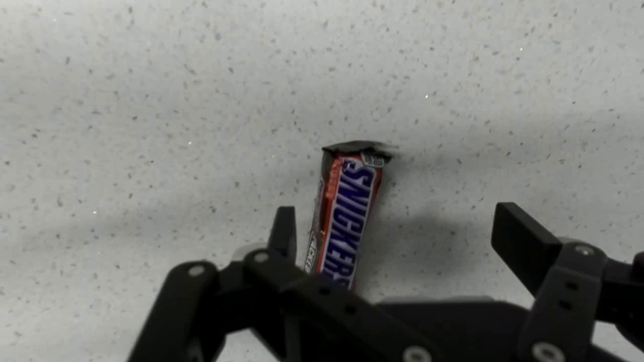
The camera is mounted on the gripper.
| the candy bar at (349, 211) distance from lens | 188 mm |
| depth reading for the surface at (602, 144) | 215 mm |
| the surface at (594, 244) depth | 234 mm |
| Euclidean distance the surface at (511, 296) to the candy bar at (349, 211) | 137 mm |
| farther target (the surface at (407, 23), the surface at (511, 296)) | The surface at (511, 296) |
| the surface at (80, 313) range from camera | 219 mm |
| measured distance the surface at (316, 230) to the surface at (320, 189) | 23 mm |
